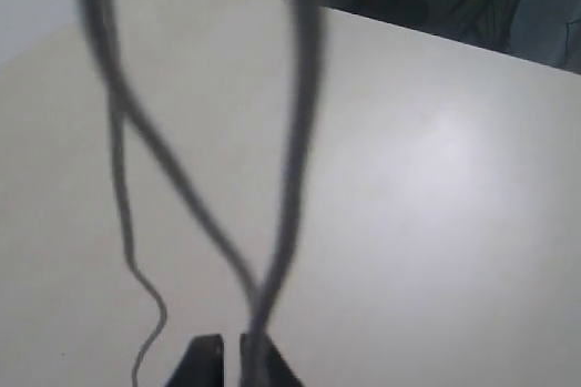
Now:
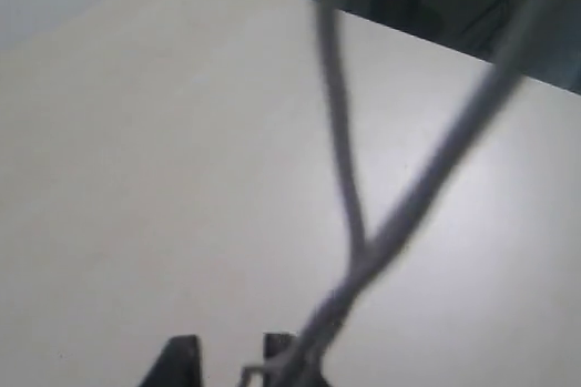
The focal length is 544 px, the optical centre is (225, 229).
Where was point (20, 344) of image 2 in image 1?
[23, 347]
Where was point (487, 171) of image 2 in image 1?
[462, 151]
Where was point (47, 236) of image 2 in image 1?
[43, 246]
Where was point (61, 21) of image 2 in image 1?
[45, 41]
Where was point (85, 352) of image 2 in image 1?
[85, 349]
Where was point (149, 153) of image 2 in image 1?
[135, 160]
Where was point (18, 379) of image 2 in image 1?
[23, 379]
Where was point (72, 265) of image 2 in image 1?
[68, 270]
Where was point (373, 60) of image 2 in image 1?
[347, 53]
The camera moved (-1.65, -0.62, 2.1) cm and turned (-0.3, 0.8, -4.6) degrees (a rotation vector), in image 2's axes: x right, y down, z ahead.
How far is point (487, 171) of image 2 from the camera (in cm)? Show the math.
Same point in image 1: (462, 151)
Lens distortion: small
Corrected for the turn = (462, 151) rotated by (0.3, -0.8, 4.6) degrees = (459, 167)
Shift in x = 459 - 487 = -28 px
Pixels from centre = 459 - 225 = 234 px
Depth = (focal length * move right - pixels from centre * move ahead) / shift = (544 * (-1.65) - 234 * 2.1) / (-28) = (-897.6 - 491.4) / (-28) = -1389 / (-28) = 49.6 cm
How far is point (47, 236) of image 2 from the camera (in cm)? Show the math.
Same point in image 1: (43, 246)
Lens distortion: small
Corrected for the turn = (43, 246) rotated by (0.3, -0.8, 4.6) degrees = (34, 228)
Shift in x = 34 - 47 = -13 px
Pixels from centre = 34 - 225 = -191 px
Depth = (focal length * move right - pixels from centre * move ahead) / shift = (544 * (-1.65) - (-191) * 2.1) / (-13) = (-897.6 - (-401.1)) / (-13) = -496.5 / (-13) = 38.2 cm
